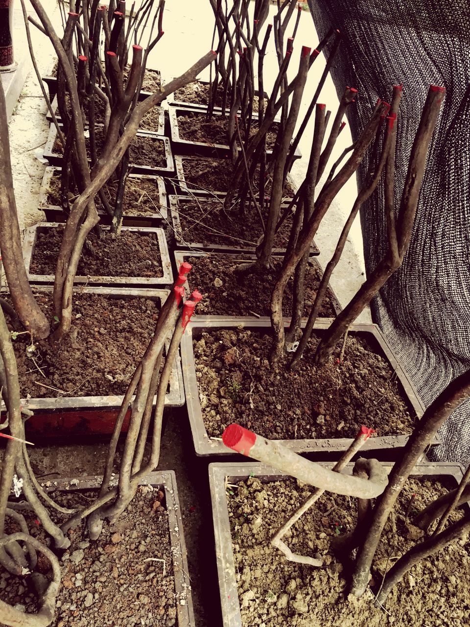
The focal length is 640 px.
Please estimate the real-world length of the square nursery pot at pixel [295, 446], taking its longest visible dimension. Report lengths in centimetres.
around 37.0 centimetres
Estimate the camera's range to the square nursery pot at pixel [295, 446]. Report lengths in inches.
around 35.9 inches
